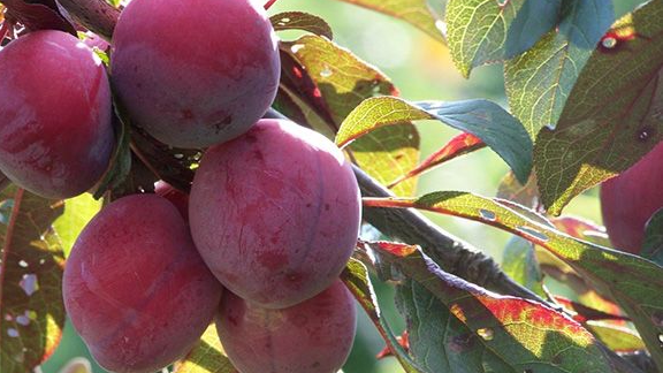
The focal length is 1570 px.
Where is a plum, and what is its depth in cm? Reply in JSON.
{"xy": [275, 212], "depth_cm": 34.2}
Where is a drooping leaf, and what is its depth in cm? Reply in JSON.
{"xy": [573, 30], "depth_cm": 41.9}
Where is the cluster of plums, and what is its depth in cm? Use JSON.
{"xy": [155, 236], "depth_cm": 35.4}
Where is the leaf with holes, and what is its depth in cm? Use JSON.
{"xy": [509, 356], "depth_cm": 37.1}
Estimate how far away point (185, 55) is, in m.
0.34
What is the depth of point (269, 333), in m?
0.36
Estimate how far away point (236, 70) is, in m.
0.34
